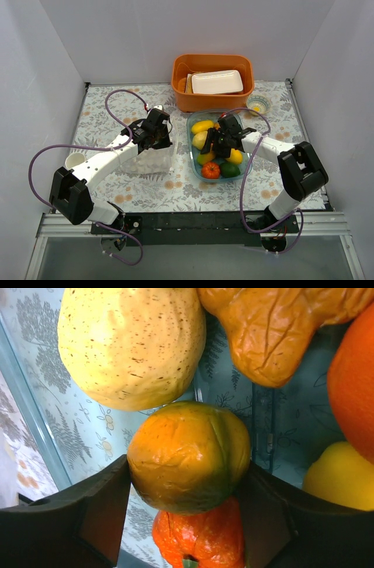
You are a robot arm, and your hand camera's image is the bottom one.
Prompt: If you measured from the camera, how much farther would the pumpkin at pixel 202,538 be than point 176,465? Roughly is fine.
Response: 52mm

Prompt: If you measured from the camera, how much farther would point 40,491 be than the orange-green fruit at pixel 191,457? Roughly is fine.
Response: 307mm

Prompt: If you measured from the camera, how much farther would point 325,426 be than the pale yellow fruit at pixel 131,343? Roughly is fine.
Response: 40mm

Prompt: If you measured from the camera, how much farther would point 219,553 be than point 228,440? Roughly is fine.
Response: 44mm

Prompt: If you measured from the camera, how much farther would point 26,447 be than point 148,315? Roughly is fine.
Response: 261mm

